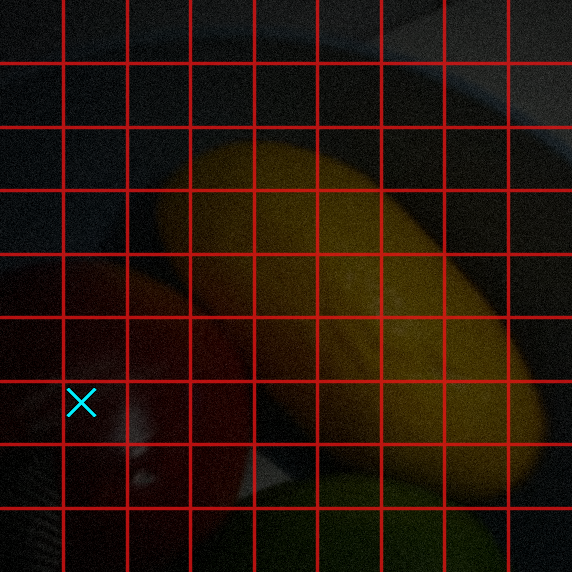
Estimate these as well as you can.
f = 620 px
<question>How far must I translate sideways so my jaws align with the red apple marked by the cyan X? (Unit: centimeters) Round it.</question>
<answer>Left by 5 cm</answer>
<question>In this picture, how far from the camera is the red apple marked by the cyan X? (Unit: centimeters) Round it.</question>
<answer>11 cm</answer>
